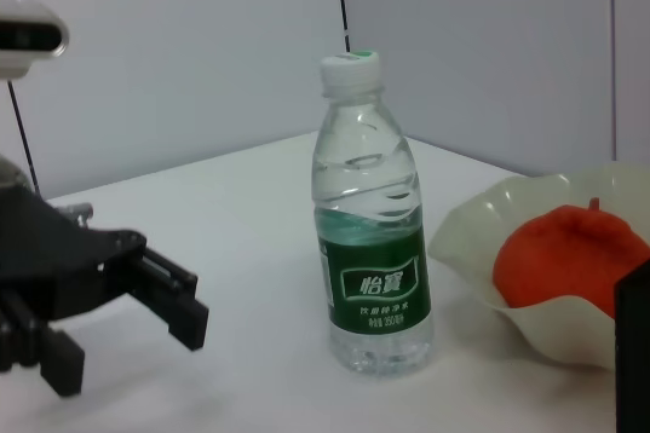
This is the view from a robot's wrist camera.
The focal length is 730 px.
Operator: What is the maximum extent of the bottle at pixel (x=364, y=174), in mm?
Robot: ~181 millimetres.
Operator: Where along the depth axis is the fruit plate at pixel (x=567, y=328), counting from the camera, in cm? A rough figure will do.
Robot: ~36 centimetres.
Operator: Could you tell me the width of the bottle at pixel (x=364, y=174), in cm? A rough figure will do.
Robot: ~6 centimetres.
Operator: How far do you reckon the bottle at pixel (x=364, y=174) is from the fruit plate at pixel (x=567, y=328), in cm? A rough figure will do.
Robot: ~12 centimetres.
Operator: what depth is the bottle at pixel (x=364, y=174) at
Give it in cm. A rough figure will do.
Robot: ~38 centimetres.
